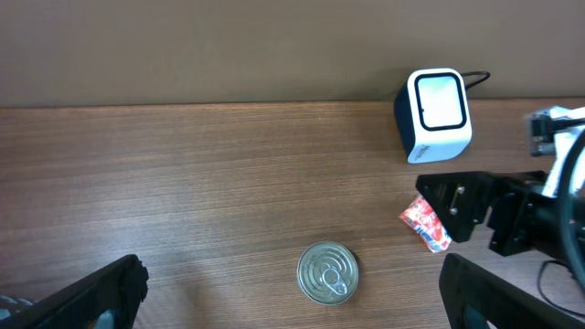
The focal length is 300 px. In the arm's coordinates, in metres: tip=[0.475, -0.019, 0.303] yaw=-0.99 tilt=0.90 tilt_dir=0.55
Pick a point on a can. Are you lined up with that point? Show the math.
Can: at (327, 275)
Going straight down, the gripper lands at: (280, 297)
Gap right in the image: about 0.057 m
Gap up in the image: about 0.025 m
Image right, in the arm's axes = (cos(yaw), sin(yaw)) = (cos(-0.99), sin(-0.99)) = (0.549, -0.836)
Image up, in the arm's axes = (-sin(yaw), cos(yaw)) = (0.836, 0.549)
Move = gap right * image right + gap up * image up = 0.057 * (0.549, -0.836) + 0.025 * (0.836, 0.549) = (0.052, -0.034) m
Goal = tip + move = (0.475, -0.019) + (0.052, -0.034) = (0.527, -0.053) m
Distance to move = sqrt(0.052^2 + (-0.034)^2) = 0.062 m
Lined up (within 0.02 m)? 0.062 >= 0.02, so no
